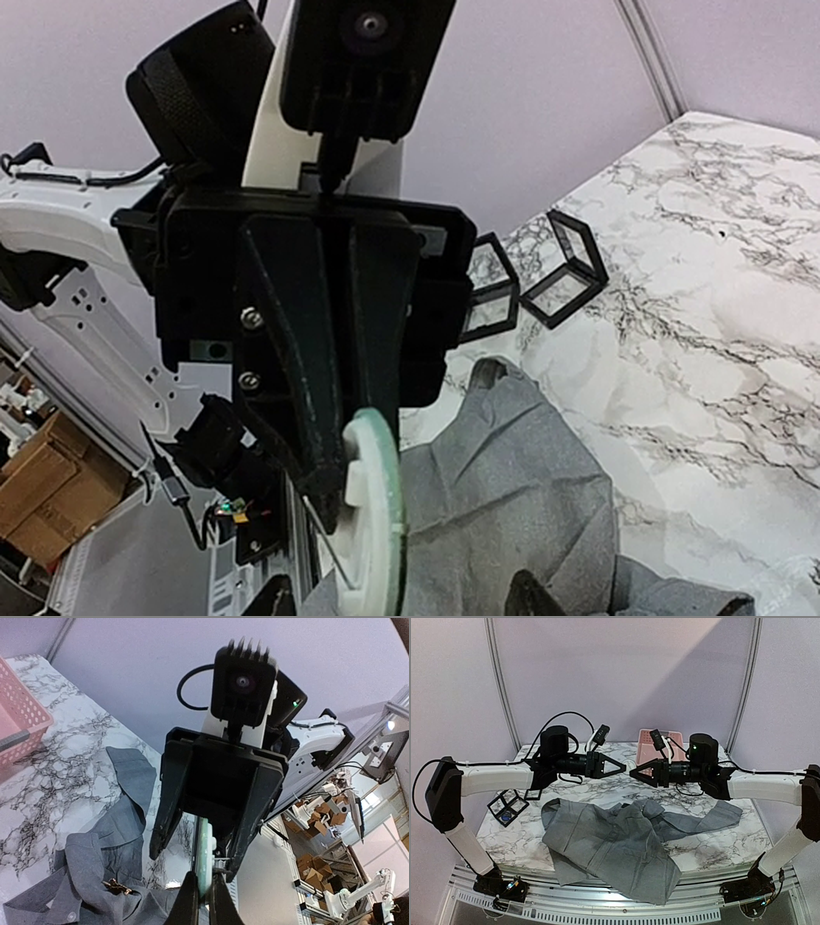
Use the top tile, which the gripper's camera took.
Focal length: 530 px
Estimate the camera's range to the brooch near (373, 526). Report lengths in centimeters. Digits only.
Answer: 7.5
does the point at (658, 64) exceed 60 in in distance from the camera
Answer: Nope
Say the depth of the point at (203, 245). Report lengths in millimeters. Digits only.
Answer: 140
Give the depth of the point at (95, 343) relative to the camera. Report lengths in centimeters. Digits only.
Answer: 42.5
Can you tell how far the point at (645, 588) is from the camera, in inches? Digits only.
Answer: 9.8
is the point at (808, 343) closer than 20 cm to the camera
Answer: Nope
